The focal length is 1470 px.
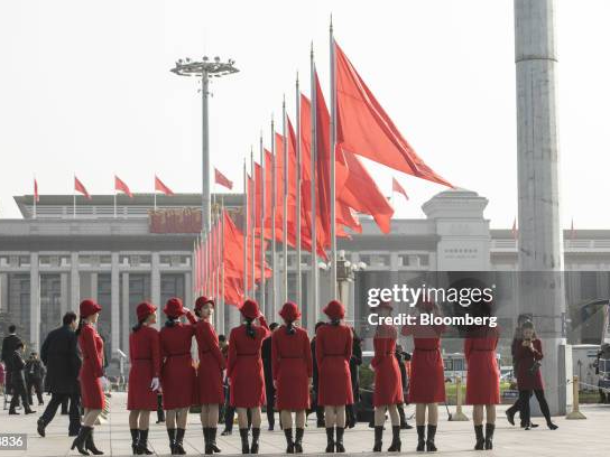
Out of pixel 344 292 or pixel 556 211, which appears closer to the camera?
pixel 556 211

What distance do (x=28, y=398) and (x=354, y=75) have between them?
1104cm

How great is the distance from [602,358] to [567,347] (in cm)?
826

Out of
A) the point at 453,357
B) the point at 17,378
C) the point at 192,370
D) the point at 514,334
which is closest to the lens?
the point at 192,370

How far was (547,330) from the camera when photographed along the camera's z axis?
81.7ft

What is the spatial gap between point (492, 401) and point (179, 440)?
355 centimetres

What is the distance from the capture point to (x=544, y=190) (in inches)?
973

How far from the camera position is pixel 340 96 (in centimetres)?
2708

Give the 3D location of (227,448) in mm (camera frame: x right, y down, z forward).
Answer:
(-954, 2698, 17977)

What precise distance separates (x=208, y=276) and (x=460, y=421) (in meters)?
33.2

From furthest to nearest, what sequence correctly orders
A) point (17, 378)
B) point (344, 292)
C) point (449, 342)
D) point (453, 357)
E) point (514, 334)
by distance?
1. point (449, 342)
2. point (453, 357)
3. point (344, 292)
4. point (17, 378)
5. point (514, 334)

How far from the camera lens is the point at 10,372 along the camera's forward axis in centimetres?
3022

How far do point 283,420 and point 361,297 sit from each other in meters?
3.19

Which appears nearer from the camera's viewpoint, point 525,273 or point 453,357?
point 525,273

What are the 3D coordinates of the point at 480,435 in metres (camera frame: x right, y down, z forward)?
(1.98, 2.34, 16.61)

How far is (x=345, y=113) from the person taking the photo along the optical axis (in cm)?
2693

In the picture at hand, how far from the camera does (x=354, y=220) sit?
3226 cm

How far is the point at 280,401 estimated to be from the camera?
1639 cm

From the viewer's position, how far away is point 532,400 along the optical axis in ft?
83.7

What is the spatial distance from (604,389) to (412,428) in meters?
10.1

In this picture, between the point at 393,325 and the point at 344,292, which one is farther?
the point at 344,292

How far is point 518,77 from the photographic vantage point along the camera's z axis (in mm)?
24906

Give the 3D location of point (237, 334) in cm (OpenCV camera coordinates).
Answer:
(-76, 119, 1643)
